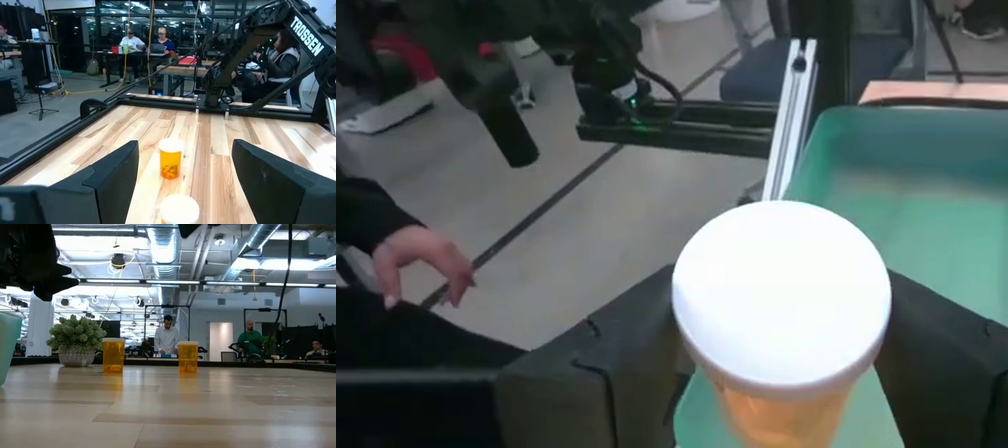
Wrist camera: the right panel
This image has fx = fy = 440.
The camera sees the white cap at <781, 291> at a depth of 8.6 centimeters.
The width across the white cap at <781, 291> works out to 4.1 centimeters.
